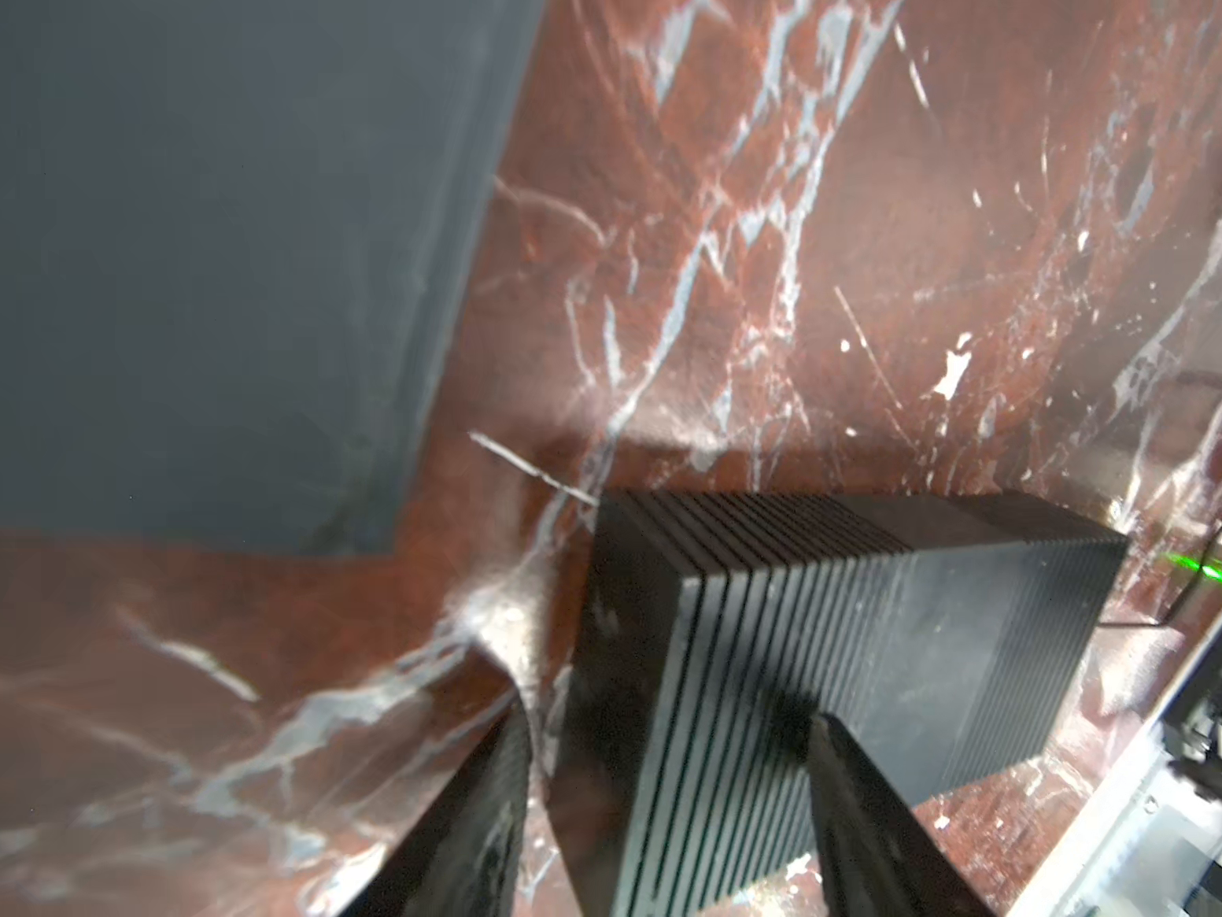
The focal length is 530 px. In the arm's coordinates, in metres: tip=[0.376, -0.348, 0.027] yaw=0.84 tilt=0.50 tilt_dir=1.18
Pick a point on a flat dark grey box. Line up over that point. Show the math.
Flat dark grey box: at (160, 218)
Going straight down, the gripper lands at: (662, 750)
Gap right in the picture ≈ -0.047 m
Gap up in the picture ≈ 0.080 m
Picture right, in the arm's axes = (cos(yaw), sin(yaw)) = (cos(0.84), sin(0.84)) = (0.667, 0.745)
Picture up, in the arm's axes = (-sin(yaw), cos(yaw)) = (-0.745, 0.667)
Move = gap right × picture right + gap up × picture up = -0.047 × (0.667, 0.745) + 0.080 × (-0.745, 0.667) = (-0.091, 0.018) m
Target = tip + move = (0.376, -0.348) + (-0.091, 0.018) = (0.285, -0.330) m
Distance to move = √((-0.091)² + 0.018²) = 0.093 m
Lined up to begin with (within 0.02 m)? 0.093 ≥ 0.02, so no
